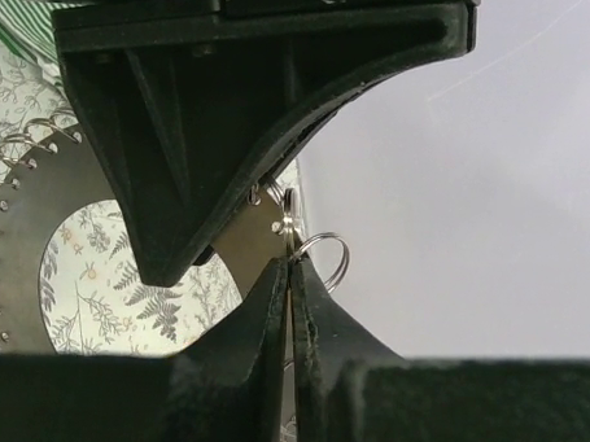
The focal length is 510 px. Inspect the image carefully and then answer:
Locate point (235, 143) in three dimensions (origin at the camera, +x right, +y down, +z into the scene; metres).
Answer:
(-0.016, -0.020, 0.132)

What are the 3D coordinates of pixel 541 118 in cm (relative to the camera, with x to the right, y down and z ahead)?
(33.8, -14.1, 69.0)

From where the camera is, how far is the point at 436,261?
728 mm

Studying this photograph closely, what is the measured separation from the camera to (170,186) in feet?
0.480

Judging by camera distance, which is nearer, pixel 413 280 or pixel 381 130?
pixel 413 280

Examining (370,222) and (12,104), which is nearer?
(12,104)

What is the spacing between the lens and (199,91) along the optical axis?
130 millimetres

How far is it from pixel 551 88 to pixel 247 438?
0.760 meters

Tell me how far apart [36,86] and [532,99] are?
2.039 feet

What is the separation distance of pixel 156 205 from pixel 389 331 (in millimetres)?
640

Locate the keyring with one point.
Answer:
(21, 219)

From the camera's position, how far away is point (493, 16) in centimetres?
76.1

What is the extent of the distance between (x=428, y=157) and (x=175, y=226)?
0.671m

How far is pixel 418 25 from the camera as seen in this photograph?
0.096 m

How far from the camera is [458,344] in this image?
2.251 ft

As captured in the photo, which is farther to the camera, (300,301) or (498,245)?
(498,245)

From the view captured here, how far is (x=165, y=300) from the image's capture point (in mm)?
526

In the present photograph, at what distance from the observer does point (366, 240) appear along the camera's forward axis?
2.613 ft
